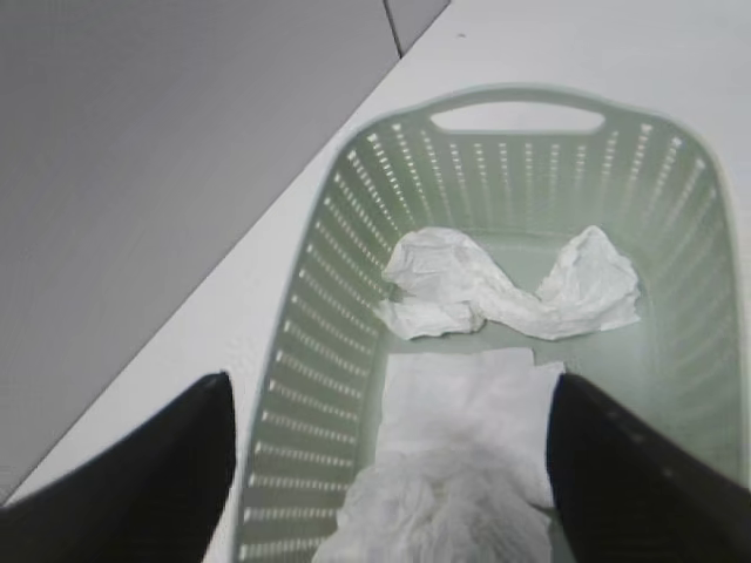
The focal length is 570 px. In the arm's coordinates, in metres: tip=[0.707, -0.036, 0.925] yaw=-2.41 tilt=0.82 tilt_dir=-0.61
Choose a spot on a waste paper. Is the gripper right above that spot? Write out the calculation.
Waste paper: pixel (493, 293)
Where the gripper would land: (462, 478)
Error right in the image ≈ 0.019 m
Error up in the image ≈ 0.088 m
Image right, in the arm's axes = (cos(yaw), sin(yaw)) = (cos(-2.41), sin(-2.41)) = (-0.744, -0.668)
Image up, in the arm's axes = (-sin(yaw), cos(yaw)) = (0.668, -0.744)
Move = error right × image right + error up × image up = 0.019 × (-0.744, -0.668) + 0.088 × (0.668, -0.744) = (0.045, -0.078) m
New position = tip + move = (0.707, -0.036) + (0.045, -0.078) = (0.752, -0.114) m
Length of the move = √(0.045² + (-0.078)²) = 0.090 m
Lined up (within 0.02 m)? 0.090 ≥ 0.02, so no
